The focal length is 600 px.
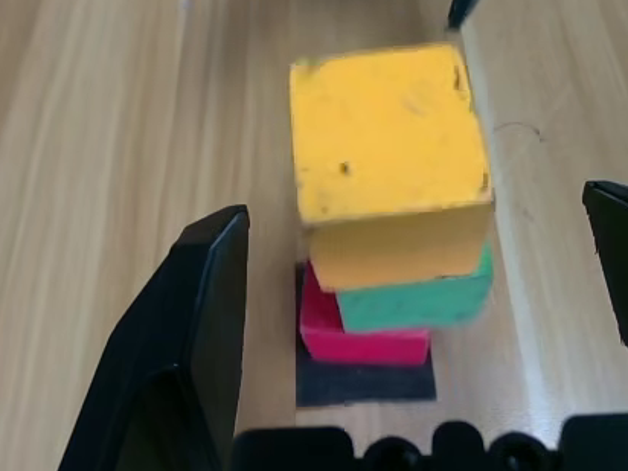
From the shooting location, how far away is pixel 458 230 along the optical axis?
11.9 centimetres

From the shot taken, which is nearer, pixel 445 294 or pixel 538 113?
pixel 445 294

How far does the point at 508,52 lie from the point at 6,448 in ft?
0.848

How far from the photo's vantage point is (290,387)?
8.62 inches

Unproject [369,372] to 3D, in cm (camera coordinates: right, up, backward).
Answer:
(2.0, -4.9, -21.8)

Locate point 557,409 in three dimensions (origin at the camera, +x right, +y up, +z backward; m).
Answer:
(0.083, -0.059, -0.205)

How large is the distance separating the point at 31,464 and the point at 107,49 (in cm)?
18.7

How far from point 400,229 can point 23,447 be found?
173 mm

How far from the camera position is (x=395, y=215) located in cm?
11.2

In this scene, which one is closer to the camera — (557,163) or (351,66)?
(351,66)

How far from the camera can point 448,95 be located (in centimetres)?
11.8

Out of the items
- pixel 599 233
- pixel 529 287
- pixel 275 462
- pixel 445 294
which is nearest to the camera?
pixel 275 462

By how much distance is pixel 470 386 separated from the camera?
212 mm

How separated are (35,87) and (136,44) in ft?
0.168

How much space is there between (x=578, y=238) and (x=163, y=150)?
6.98 inches

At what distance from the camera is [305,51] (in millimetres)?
283

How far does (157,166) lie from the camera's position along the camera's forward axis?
0.264 m

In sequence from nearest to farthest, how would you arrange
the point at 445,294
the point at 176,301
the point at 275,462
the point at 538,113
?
the point at 275,462
the point at 176,301
the point at 445,294
the point at 538,113

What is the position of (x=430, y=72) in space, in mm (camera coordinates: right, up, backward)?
(24, 34, -121)

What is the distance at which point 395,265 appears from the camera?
0.133m

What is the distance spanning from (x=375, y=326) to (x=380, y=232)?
0.212 feet

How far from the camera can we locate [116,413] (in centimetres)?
7.4

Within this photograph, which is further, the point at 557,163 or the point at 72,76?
the point at 72,76
